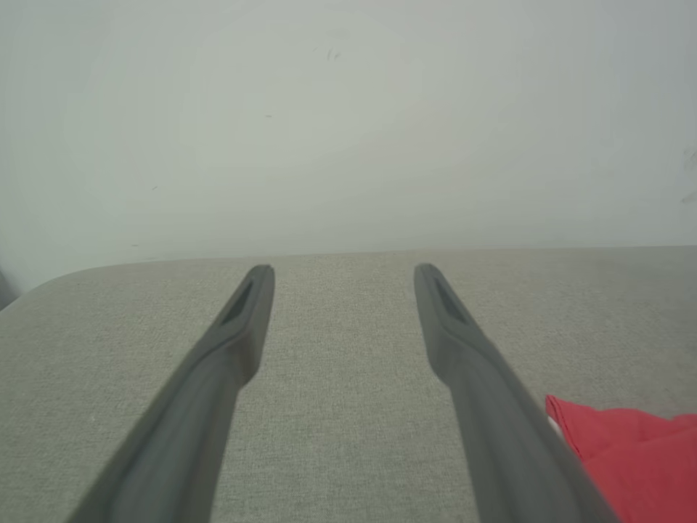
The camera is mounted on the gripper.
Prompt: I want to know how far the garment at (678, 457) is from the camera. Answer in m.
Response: 0.208

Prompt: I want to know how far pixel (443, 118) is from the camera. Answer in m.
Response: 0.594

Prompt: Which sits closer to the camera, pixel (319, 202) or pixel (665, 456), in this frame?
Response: pixel (665, 456)

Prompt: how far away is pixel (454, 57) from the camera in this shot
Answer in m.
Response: 0.549

